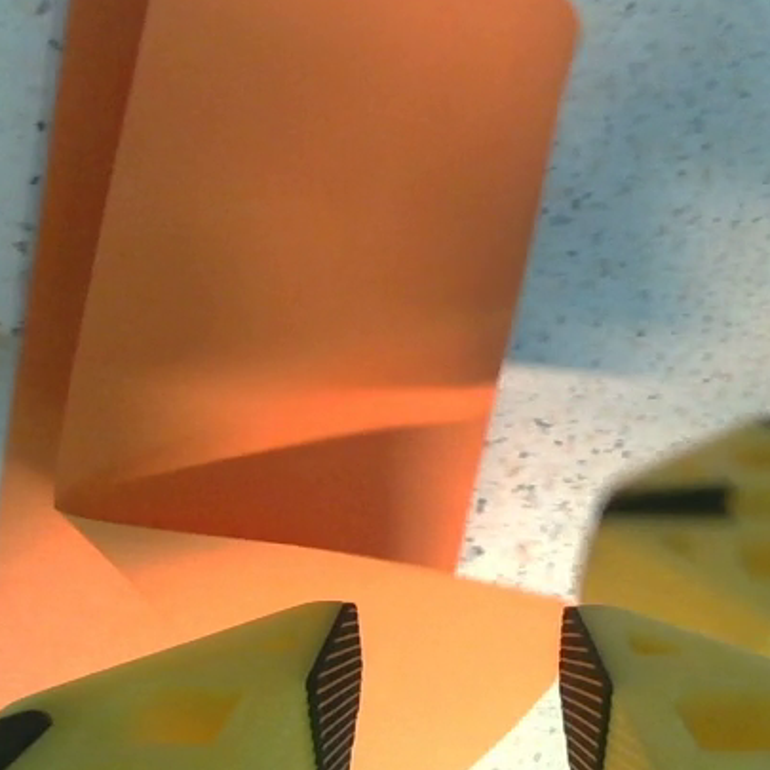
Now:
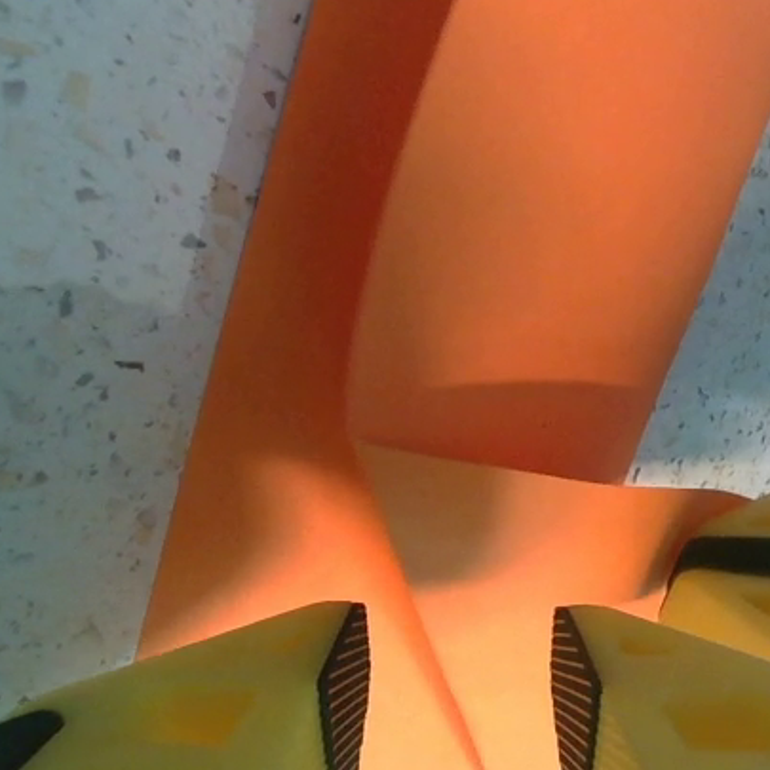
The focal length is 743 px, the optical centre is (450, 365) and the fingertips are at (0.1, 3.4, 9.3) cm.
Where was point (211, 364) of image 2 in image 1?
[1, 470]
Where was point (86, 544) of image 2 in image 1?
out of view
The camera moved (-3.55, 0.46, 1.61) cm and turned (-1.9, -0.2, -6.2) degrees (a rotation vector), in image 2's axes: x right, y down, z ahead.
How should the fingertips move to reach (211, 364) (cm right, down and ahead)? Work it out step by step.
In image 1: (1, 470)
Lens distortion: small
Without the rotation = (1, 470) rotated by (1.9, 0.2, 6.2) degrees = (-1, 396)
Disparity in x = -1 - 211 = -212 px
Pixels from centre = -1 - 450 = -451 px
Depth = (focal length · move right - pixels from centre · move ahead) / disparity = (743 · (-3.55) - (-451) · 1.61) / (-212) = (-2637.65 - (-726.11)) / (-212) = -1911.54 / (-212) = 9.0 cm
Right of the camera = (x - centre x) · depth / focal length = (211 - 450) · 9.0 / 743 = -2.9 cm
Down from the camera = (y - centre y) · depth / focal length = (364 - 365) · 9.0 / 743 = 0.0 cm
From the fingertips = (right, down, depth) - fingertips = (-2.9, 0.0, 9.0) - (0.1, 3.4, 9.3) = (-3.0, -3.4, -0.3) cm
Between the fingers? no
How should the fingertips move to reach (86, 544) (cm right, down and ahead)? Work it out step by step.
In image 1: out of view, so can't triangulate
Depth by eye ≈ 8.3 cm
Right of the camera = (x - centre x) · depth / focal length = (86 - 450) · 8.3 / 743 = -4.1 cm
Down from the camera = (y - centre y) · depth / focal length = (544 - 365) · 8.3 / 743 = 2.0 cm
From the fingertips = (right, down, depth) - fingertips = (-4.1, 2.0, 8.3) - (0.1, 3.4, 9.3) = (-4.2, -1.4, -1.0) cm
Between the fingers? maybe
